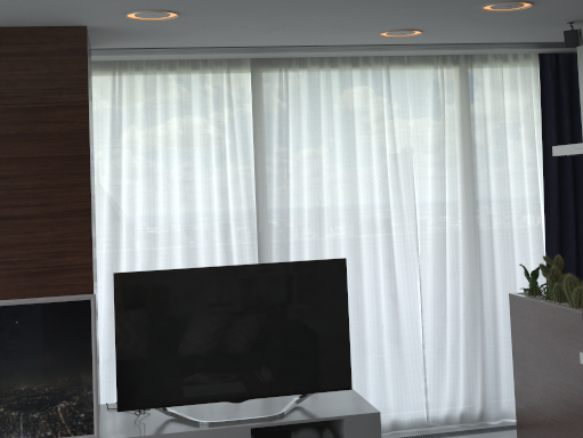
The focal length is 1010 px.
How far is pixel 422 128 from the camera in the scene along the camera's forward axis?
6943mm

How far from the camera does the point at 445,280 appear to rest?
6951 mm

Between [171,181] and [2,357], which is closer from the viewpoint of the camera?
[2,357]

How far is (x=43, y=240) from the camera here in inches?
201

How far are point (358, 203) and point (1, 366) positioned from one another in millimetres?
2718

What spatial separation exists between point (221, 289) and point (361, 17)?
5.26ft

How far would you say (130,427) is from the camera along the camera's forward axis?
17.6 ft

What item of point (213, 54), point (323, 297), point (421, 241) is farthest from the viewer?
point (421, 241)

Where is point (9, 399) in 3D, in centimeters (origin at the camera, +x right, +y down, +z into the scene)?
(-135, 86, 508)

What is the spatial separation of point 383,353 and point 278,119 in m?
1.73

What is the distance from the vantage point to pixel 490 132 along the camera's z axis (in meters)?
7.08

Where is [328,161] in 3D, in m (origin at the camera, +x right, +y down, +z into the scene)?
(0.25, -0.39, 6.86)

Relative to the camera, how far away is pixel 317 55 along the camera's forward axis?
21.8 feet

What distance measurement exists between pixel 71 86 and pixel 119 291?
108cm

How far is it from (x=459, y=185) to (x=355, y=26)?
1967 millimetres

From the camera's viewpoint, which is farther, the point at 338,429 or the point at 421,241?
the point at 421,241

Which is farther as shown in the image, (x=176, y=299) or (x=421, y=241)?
(x=421, y=241)

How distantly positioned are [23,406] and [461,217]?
3.29 m

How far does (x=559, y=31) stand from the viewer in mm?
5930

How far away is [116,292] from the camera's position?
533 centimetres

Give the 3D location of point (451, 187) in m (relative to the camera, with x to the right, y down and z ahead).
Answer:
(1.12, -0.22, 7.01)

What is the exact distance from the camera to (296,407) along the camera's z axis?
5586 mm

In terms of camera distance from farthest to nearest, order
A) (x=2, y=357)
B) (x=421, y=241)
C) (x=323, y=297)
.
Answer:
(x=421, y=241)
(x=323, y=297)
(x=2, y=357)
